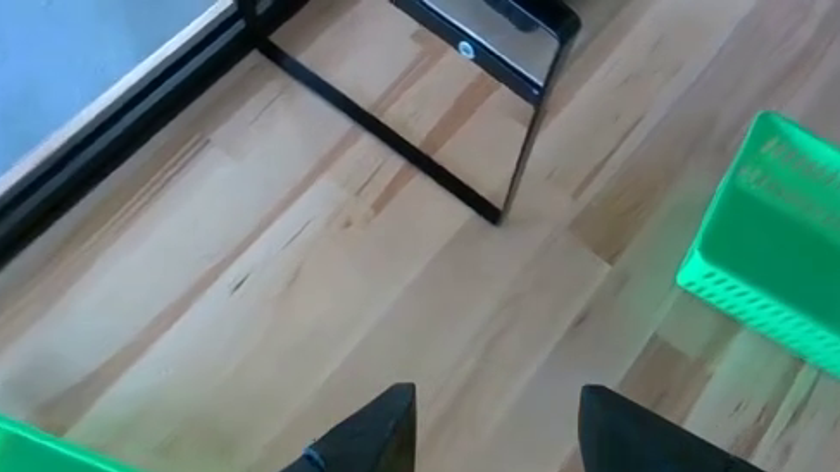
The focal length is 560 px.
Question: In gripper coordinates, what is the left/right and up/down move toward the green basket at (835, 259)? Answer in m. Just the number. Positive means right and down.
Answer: [0.240, 0.035]

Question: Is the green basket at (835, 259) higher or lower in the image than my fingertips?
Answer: higher

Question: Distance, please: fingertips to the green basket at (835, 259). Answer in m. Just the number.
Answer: 0.358

